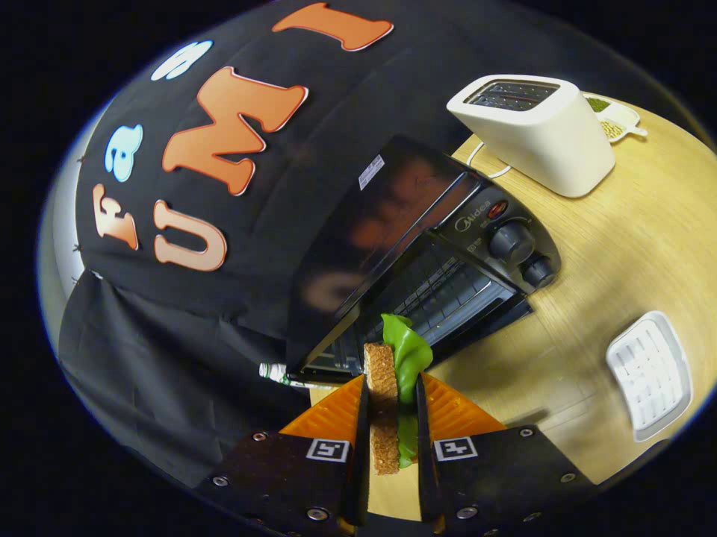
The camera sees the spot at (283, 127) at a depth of 42.4 centimetres.
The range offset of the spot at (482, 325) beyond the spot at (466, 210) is 11.6 centimetres.
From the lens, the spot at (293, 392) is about 91.7 centimetres away.
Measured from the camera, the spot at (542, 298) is 22.0 centimetres away.
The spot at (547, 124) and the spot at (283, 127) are 48.3 centimetres apart.
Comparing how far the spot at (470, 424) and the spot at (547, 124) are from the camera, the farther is the spot at (547, 124).
